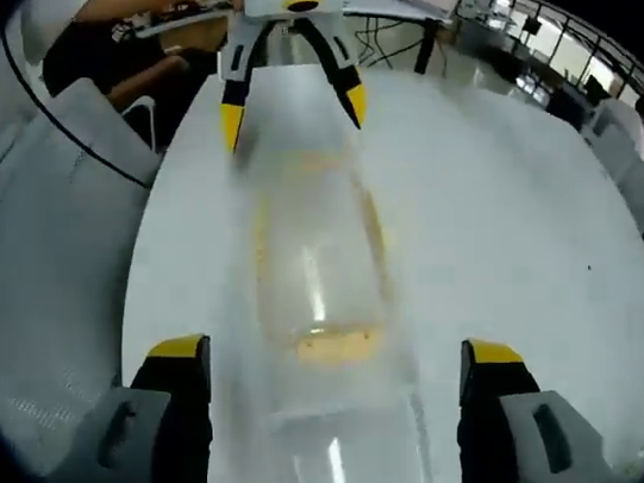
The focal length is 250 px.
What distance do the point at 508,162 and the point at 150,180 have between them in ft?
1.740

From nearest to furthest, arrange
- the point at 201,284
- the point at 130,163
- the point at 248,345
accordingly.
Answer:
the point at 248,345, the point at 201,284, the point at 130,163

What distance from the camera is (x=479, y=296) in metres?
0.202

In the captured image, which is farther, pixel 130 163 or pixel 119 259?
pixel 130 163

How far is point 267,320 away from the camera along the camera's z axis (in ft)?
0.612

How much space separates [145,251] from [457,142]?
1.407ft

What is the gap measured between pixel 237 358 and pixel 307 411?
0.066 metres

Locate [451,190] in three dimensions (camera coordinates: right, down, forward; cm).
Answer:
(15.3, -5.9, 26.6)

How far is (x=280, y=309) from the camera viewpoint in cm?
19.2

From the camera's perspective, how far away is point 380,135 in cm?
30.9

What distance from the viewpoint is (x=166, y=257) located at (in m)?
0.207

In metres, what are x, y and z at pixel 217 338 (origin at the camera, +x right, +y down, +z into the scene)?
(-0.083, 0.077, 0.177)

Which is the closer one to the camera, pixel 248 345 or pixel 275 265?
pixel 248 345

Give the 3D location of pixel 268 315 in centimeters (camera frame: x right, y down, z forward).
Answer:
(-4.2, 5.8, 18.9)

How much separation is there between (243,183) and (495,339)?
0.298 m

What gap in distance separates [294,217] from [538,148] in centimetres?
53.2

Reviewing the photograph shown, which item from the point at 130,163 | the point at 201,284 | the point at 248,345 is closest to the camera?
the point at 248,345

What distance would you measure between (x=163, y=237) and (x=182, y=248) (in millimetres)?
29

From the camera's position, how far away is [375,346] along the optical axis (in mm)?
180

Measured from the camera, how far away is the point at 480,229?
0.241m

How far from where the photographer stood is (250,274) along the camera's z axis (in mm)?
205

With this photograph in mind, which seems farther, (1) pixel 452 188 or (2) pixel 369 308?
(1) pixel 452 188

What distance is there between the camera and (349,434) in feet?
0.478
